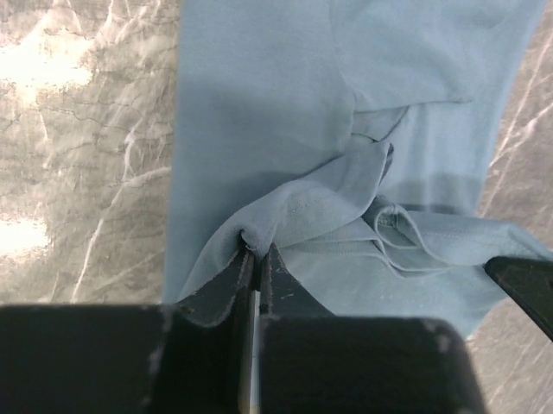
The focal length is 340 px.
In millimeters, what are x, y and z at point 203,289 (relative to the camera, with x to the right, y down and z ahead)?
(-19, 22, 91)

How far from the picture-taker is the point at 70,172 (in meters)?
0.162

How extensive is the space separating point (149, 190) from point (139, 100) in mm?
46

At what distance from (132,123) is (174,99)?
0.024m

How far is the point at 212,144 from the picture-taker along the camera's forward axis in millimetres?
187

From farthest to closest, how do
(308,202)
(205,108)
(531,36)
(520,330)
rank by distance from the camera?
1. (520,330)
2. (531,36)
3. (205,108)
4. (308,202)

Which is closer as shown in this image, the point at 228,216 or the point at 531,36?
the point at 228,216

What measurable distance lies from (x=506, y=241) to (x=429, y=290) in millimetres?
59

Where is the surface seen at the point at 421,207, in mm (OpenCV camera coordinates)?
(111, -1, 256)

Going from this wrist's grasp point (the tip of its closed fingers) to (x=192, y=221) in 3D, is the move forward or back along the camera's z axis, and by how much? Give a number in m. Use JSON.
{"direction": "forward", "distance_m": 0.045}

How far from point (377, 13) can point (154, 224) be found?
0.182 metres

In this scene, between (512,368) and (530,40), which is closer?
(530,40)

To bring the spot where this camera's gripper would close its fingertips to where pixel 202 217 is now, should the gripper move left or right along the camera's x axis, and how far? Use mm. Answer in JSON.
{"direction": "left", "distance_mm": 36}

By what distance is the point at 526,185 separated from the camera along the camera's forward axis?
1.094 feet

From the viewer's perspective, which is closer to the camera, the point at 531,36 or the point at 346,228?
the point at 346,228

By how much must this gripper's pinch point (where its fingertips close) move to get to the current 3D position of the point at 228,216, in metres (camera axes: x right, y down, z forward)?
(-0.022, -0.014, 0.051)

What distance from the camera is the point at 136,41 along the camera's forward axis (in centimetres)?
16.0

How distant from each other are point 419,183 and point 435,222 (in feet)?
0.176

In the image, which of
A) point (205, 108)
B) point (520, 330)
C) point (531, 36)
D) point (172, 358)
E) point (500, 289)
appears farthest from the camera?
point (520, 330)

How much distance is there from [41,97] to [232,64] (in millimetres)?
91

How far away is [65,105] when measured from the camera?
15.4cm

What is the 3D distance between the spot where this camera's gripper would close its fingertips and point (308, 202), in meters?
0.030

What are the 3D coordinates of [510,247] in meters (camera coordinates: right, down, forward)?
(0.153, 0.025, 0.218)

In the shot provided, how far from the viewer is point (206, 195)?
0.193 m

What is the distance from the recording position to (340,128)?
0.207 m

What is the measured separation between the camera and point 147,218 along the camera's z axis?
184mm

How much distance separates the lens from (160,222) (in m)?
0.188
